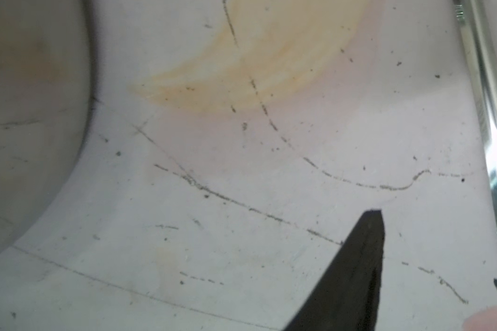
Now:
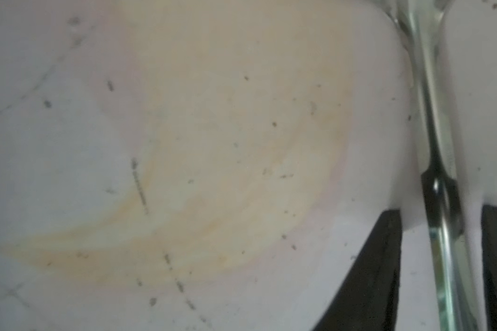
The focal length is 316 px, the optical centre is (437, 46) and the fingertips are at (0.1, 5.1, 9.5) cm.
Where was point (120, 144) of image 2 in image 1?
out of view
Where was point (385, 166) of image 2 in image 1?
out of view
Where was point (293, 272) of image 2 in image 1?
[352, 84]
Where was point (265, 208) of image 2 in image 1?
[325, 25]
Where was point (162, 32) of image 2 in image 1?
out of view
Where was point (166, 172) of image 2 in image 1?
[248, 2]
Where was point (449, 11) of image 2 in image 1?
out of view
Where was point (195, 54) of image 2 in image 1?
out of view
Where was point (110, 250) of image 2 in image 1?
[210, 80]
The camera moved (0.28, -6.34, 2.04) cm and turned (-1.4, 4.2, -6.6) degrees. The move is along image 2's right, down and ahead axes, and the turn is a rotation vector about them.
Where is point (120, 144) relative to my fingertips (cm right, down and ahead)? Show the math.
Match in image 1: out of view, so can't triangulate
Depth ≈ 9.4 cm
Right of the camera ≈ -9.4 cm
Down from the camera ≈ 2.7 cm
From the fingertips = (right, down, depth) − fingertips = (-9.4, 2.7, 9.4) − (0.1, 5.1, 9.5) = (-9.5, -2.4, -0.1) cm
Between the fingers? no
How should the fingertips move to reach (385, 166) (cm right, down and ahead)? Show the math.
Match in image 1: out of view, so can't triangulate
Depth ≈ 9.6 cm
Right of the camera ≈ -1.6 cm
Down from the camera ≈ 3.4 cm
From the fingertips = (right, down, depth) − fingertips = (-1.6, 3.4, 9.6) − (0.1, 5.1, 9.5) = (-1.7, -1.7, 0.1) cm
Between the fingers? maybe
